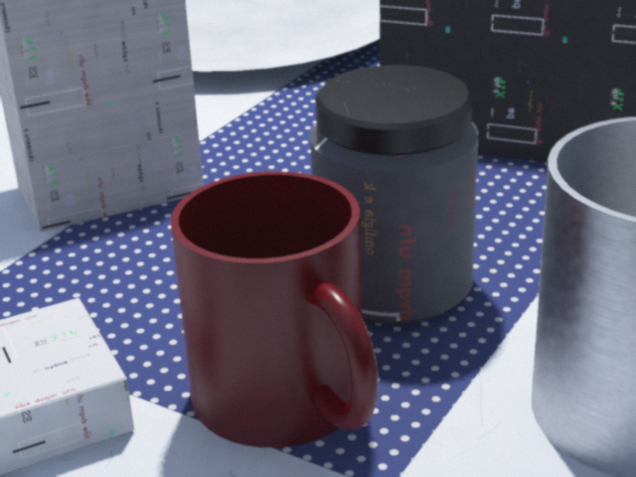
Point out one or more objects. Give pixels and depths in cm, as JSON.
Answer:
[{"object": "mug", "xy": [273, 308], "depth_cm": 41.9}]

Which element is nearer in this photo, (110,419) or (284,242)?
(110,419)

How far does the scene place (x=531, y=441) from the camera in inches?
17.74

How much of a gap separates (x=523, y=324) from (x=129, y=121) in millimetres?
238

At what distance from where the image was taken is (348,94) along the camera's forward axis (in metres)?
0.500

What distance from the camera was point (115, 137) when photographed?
0.606 metres

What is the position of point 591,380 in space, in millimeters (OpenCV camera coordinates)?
(102, 53, 417)

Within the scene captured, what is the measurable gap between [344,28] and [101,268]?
1.170 ft

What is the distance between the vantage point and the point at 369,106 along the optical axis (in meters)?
0.488

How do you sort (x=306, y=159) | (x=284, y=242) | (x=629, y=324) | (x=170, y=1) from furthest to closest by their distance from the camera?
(x=306, y=159), (x=170, y=1), (x=284, y=242), (x=629, y=324)

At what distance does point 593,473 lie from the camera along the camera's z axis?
433mm

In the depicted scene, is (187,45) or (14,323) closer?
(14,323)

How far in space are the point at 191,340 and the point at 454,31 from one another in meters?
0.284

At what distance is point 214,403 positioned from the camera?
0.452 m

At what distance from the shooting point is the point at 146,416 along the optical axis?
1.553ft

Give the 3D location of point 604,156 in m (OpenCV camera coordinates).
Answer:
(0.115, -0.033, 0.451)

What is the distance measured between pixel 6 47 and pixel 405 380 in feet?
0.850

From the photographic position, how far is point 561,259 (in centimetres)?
41.0
